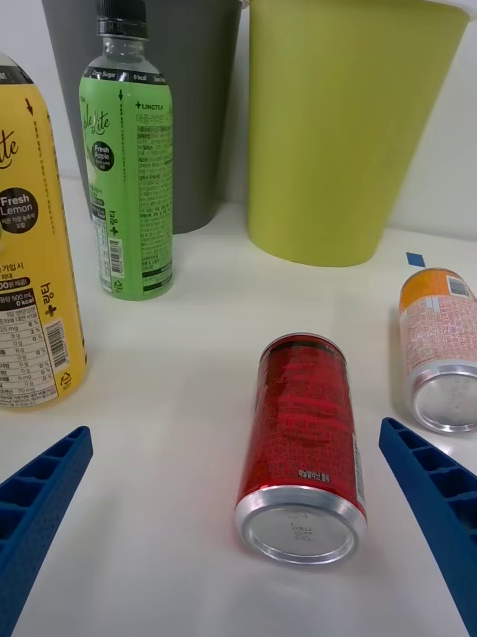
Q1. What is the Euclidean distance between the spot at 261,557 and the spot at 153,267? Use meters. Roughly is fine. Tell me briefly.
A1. The spot at 261,557 and the spot at 153,267 are 0.23 m apart.

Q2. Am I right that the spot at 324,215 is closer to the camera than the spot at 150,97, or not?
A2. no

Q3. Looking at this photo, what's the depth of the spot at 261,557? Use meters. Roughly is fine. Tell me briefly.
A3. Measured from the camera, the spot at 261,557 is 0.17 m away.

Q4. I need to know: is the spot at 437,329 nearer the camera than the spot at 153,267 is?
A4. yes

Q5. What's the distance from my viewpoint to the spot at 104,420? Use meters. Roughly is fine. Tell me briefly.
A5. The z-distance from the camera to the spot at 104,420 is 0.22 m.

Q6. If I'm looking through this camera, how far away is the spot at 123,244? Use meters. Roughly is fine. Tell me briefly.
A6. The distance between the lens and the spot at 123,244 is 0.30 m.

